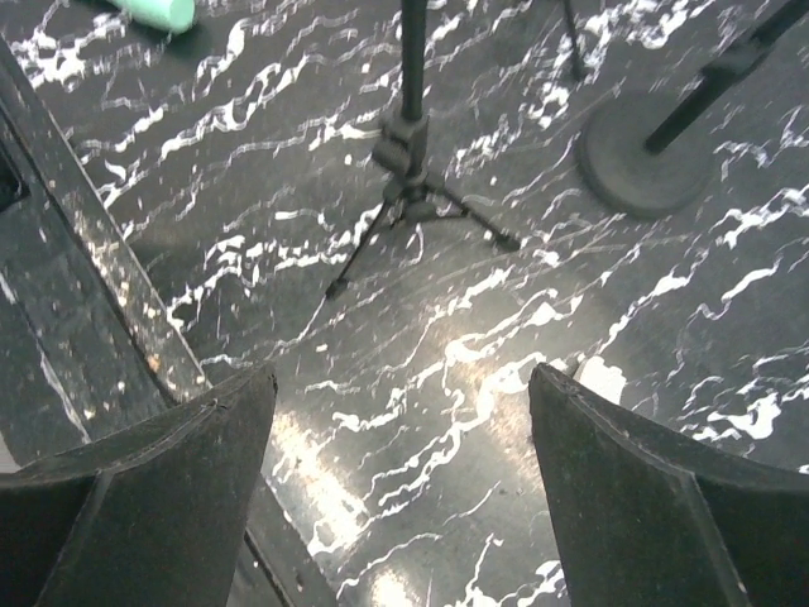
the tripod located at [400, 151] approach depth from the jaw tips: 16 cm.
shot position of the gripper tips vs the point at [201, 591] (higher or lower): Higher.
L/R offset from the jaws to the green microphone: 20 cm left.
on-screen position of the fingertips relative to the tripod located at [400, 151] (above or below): Below.
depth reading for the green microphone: 43 cm.
